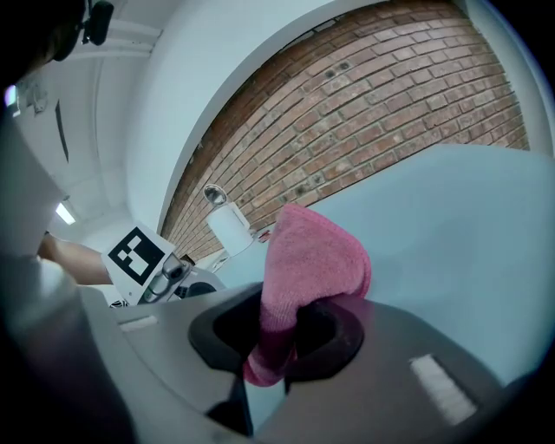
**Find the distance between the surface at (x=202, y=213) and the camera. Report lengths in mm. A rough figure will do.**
978

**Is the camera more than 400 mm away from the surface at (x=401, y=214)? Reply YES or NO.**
NO

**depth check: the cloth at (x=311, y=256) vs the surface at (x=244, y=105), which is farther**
surface at (x=244, y=105)

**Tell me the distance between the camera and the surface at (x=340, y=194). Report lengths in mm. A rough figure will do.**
465

